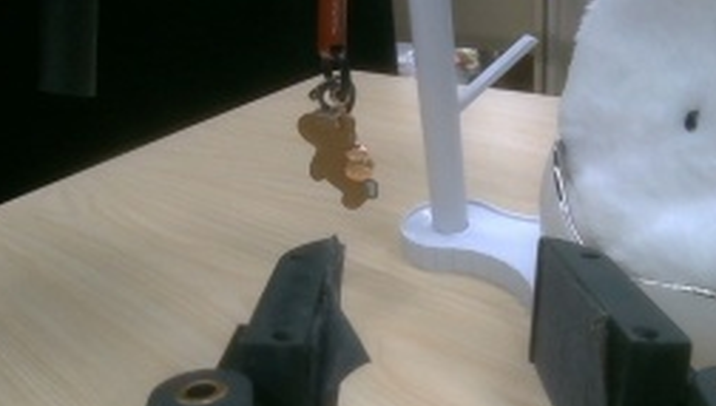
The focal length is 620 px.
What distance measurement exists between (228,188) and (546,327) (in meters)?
0.394

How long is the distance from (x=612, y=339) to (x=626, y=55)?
172mm

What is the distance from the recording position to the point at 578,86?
0.759 ft

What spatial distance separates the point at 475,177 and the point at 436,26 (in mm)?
158

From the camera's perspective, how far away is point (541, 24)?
5.629 ft

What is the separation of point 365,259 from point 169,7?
0.846 m

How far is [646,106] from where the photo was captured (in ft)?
0.692

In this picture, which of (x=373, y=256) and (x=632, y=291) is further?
(x=373, y=256)

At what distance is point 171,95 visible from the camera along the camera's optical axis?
1077 millimetres

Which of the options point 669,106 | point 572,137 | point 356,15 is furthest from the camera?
point 356,15

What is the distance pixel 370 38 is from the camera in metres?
1.359

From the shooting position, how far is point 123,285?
1.203ft

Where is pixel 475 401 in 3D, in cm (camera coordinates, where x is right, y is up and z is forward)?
(4.8, -8.2, 24.7)

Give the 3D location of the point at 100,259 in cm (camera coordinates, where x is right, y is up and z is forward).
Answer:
(-16.3, -3.7, 39.8)

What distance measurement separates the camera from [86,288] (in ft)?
1.208

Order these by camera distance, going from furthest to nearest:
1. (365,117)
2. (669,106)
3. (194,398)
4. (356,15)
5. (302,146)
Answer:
(356,15) > (365,117) > (302,146) > (669,106) > (194,398)

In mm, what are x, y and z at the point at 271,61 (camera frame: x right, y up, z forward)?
(-168, 276, 1240)

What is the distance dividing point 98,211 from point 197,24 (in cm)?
72.1

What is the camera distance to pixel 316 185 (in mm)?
453

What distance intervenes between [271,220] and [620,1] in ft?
0.853

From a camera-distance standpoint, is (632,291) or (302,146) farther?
(302,146)

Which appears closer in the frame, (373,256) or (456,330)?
(456,330)

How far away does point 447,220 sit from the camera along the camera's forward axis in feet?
1.110
